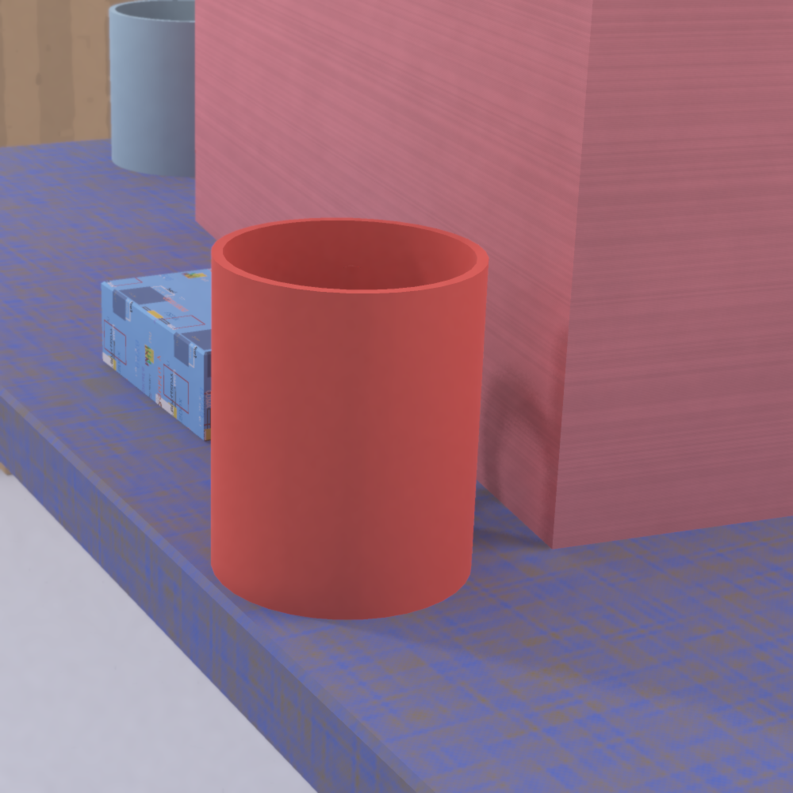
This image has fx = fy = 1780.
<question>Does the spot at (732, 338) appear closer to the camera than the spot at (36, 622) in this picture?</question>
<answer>yes</answer>
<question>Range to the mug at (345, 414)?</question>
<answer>0.446 metres</answer>
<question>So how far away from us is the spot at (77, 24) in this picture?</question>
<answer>2.146 metres</answer>
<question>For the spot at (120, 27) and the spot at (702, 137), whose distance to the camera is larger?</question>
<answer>the spot at (120, 27)</answer>
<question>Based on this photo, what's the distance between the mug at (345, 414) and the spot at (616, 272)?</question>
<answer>0.093 metres</answer>
